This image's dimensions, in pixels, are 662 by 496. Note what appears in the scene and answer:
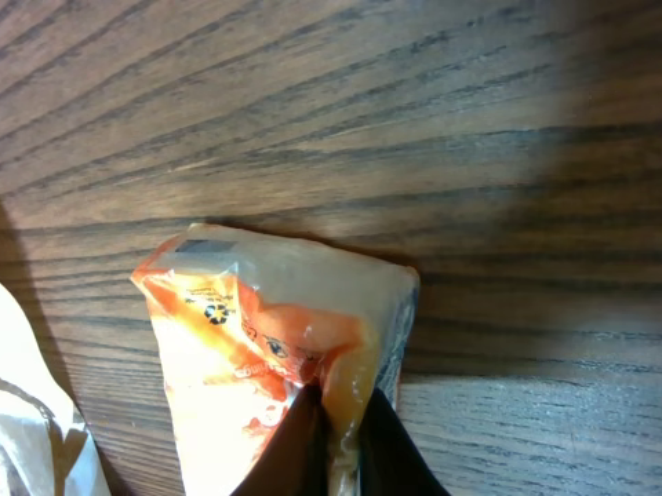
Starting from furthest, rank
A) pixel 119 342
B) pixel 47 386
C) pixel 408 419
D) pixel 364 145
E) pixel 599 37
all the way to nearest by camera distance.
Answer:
pixel 47 386 > pixel 119 342 > pixel 408 419 > pixel 364 145 > pixel 599 37

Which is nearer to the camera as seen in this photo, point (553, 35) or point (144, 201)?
point (553, 35)

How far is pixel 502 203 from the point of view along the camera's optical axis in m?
0.07

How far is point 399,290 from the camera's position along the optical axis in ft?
0.28

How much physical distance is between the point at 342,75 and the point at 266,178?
2.7 cm

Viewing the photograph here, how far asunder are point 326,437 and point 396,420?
0.01 metres

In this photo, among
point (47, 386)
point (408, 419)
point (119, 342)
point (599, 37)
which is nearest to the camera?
point (599, 37)

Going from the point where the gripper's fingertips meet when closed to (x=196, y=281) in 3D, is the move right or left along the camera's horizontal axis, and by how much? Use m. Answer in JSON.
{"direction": "left", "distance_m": 0.032}

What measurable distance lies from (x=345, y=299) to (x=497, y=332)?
0.099ft

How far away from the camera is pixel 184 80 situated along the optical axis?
0.09 meters

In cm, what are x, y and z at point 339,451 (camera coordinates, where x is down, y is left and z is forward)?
(3.6, -0.2, 7.8)

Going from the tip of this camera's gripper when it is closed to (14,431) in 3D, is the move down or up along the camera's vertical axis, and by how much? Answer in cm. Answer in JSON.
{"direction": "down", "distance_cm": 3.3}

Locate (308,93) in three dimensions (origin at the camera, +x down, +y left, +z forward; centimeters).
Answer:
(-2.8, 0.4, 8.2)

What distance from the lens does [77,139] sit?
4.44 inches

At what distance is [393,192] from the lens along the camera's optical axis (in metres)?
0.08

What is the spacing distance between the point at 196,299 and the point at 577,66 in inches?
3.25

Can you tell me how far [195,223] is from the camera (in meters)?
0.11

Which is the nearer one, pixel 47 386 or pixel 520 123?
pixel 520 123

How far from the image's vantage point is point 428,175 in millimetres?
79

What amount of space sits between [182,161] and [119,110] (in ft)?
0.06

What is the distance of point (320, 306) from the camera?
0.08m

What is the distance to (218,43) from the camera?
3.37 inches

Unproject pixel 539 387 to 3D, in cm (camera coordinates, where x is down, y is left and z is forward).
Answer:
(2.8, -4.1, 8.6)

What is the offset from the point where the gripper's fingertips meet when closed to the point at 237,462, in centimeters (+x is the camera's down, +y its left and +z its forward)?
(2.2, 2.8, 2.3)

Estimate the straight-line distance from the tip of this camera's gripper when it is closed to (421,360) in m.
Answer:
0.02
